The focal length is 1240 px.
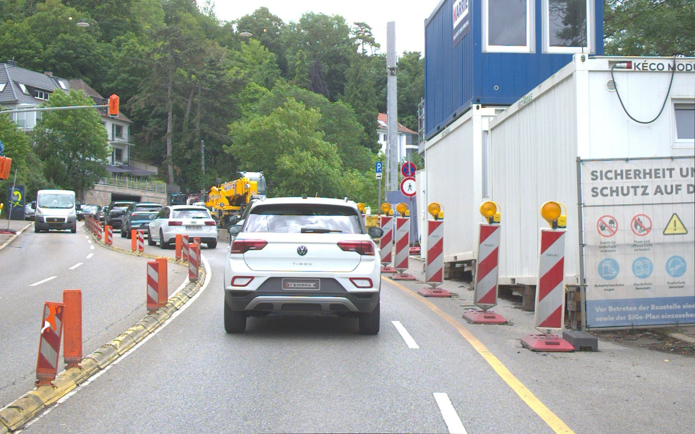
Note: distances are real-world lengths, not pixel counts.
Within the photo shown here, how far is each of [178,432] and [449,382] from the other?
317 cm

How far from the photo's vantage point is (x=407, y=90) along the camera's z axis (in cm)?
5179

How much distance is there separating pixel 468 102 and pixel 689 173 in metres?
11.4

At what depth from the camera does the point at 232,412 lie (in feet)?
29.4

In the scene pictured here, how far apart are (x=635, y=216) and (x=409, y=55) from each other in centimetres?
3928

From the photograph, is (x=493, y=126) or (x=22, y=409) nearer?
(x=22, y=409)

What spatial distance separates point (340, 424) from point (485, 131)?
1431 cm

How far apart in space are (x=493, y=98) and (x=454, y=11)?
13.4 ft

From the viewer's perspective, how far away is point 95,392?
387 inches

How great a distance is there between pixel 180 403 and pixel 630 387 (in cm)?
382

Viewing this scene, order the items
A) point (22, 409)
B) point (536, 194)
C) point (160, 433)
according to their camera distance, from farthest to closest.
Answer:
1. point (536, 194)
2. point (22, 409)
3. point (160, 433)

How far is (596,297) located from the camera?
42.4 feet

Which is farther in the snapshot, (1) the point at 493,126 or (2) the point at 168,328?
(1) the point at 493,126

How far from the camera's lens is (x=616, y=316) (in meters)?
13.0

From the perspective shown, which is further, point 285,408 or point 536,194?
point 536,194

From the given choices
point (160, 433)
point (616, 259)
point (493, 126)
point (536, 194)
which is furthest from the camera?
point (493, 126)

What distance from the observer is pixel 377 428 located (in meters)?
8.45

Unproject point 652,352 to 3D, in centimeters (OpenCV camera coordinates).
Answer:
(321, 145, 1296)

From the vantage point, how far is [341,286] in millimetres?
13036

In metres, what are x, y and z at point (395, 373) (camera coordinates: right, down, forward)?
(0.45, 1.43, 11.06)

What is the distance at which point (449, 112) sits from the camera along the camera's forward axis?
2682cm

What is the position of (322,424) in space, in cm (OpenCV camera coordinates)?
(-16, 146, 861)

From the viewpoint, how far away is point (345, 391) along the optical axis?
998 centimetres
